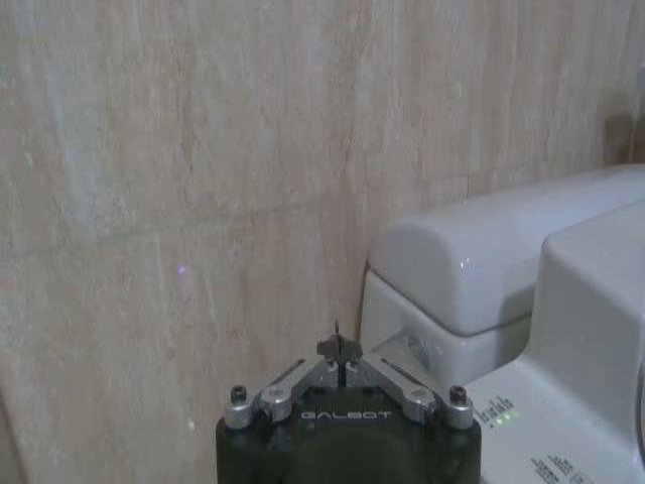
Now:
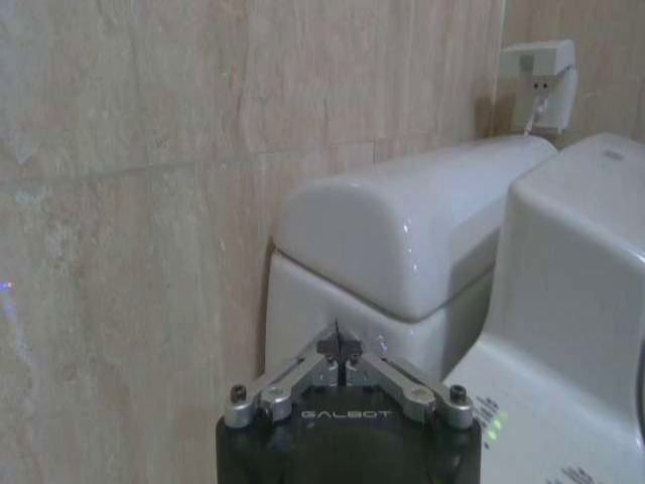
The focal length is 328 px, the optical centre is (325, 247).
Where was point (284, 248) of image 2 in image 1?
[375, 268]
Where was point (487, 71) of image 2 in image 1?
[623, 85]
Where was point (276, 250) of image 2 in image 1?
[370, 268]
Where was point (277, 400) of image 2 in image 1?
moved
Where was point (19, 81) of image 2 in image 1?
[221, 161]
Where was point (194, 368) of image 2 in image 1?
[307, 349]
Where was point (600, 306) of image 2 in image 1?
[610, 343]
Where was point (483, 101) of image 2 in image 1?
[617, 119]
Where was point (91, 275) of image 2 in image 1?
[249, 276]
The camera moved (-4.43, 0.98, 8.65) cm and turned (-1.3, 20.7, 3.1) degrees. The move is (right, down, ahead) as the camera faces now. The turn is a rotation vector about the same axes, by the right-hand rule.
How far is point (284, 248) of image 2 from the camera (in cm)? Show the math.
Match in image 1: (375, 268)
Lens distortion: small
Without the rotation = (375, 268) rotated by (1.3, -20.7, -3.1) degrees = (256, 261)
Parallax in x = 256 - 284 = -28 px
Pixels from centre = 256 - 325 = -69 px
Depth = (focal length · move right - pixels from centre · move ahead) / parallax = (328 · (-4.43) - (-69) · 8.65) / (-28) = (-1453.04 - (-596.85)) / (-28) = -856.19 / (-28) = 30.6 cm
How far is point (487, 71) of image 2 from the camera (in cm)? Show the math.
Match in image 1: (623, 85)
Lens distortion: small, but non-square pixels can throw off triangulation
Depth ≈ 72.3 cm
